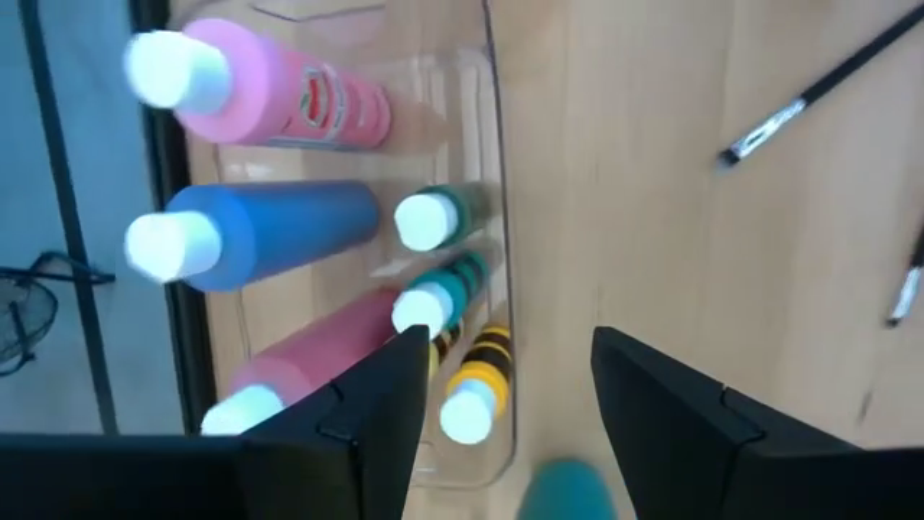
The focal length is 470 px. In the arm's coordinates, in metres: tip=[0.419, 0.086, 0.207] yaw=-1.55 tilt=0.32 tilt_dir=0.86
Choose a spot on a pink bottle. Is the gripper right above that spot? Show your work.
Pink bottle: pixel (276, 93)
Where the gripper would land: (558, 250)
Gap right in the picture ≈ -0.111 m
Gap up in the picture ≈ 0.079 m
Picture right, in the arm's axes = (cos(yaw), sin(yaw)) = (cos(-1.55), sin(-1.55)) = (0.021, -1.000)
Picture up, in the arm's axes = (-sin(yaw), cos(yaw)) = (1.000, 0.021)
Move = gap right × picture right + gap up × picture up = -0.111 × (0.021, -1.000) + 0.079 × (1.000, 0.021) = (0.077, 0.113) m
New position = tip + move = (0.419, 0.086) + (0.077, 0.113) = (0.496, 0.199) m
Distance to move = √(0.077² + 0.113²) = 0.137 m
Lined up (within 0.02 m)? 0.137 ≥ 0.02, so no
